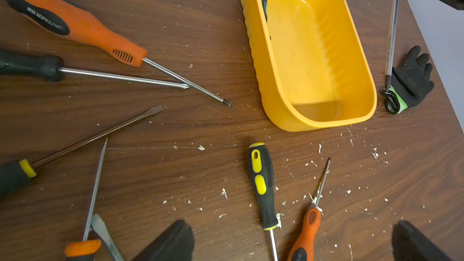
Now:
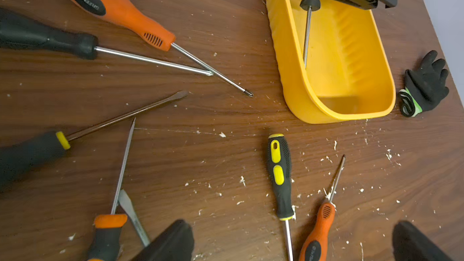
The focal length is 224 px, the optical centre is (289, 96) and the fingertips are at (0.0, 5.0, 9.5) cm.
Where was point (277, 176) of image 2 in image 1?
[259, 186]
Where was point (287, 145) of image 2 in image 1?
[268, 154]
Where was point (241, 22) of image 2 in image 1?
[217, 31]
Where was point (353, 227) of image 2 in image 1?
[341, 230]
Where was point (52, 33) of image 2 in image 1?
[11, 57]
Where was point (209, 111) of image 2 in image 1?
[186, 125]
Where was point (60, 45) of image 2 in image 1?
[20, 69]
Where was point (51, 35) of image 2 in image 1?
[10, 59]
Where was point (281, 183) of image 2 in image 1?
[263, 192]
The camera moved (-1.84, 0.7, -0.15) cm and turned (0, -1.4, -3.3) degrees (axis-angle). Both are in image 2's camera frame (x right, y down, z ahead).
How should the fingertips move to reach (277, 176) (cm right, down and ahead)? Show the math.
Same point in image 1: (259, 186)
Lens distortion: small
Corrected for the turn = (259, 186) rotated by (0, 1.4, 3.3) degrees = (259, 184)
Disparity in x = 259 - 277 = -18 px
Pixels from centre = 259 - 289 = -30 px
Depth = (focal length * move right - pixels from centre * move ahead) / disparity = (224 * (-1.84) - (-30) * (-0.15)) / (-18) = (-412.16 - 4.5) / (-18) = -416.66 / (-18) = 23.1 cm
Right of the camera ≈ -1.2 cm
Down from the camera ≈ 7.6 cm
From the fingertips = (right, down, depth) - fingertips = (-1.2, 7.6, 23.1) - (0.0, 5.0, 9.5) = (-1.2, 2.6, 13.6) cm
Between the fingers? no
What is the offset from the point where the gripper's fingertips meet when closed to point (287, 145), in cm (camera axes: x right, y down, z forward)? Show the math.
Same point in image 1: (268, 154)
Lens distortion: small
Corrected for the turn = (268, 154) rotated by (0, 1.4, 3.3) degrees = (270, 153)
Disparity in x = 270 - 287 = -17 px
Pixels from centre = 270 - 289 = -19 px
Depth = (focal length * move right - pixels from centre * move ahead) / disparity = (224 * (-1.84) - (-19) * (-0.15)) / (-17) = (-412.16 - 2.85) / (-17) = -415.01 / (-17) = 24.4 cm
Right of the camera ≈ -0.2 cm
Down from the camera ≈ 5.0 cm
From the fingertips = (right, down, depth) - fingertips = (-0.2, 5.0, 24.4) - (0.0, 5.0, 9.5) = (-0.2, 0.0, 14.9) cm
Between the fingers? no
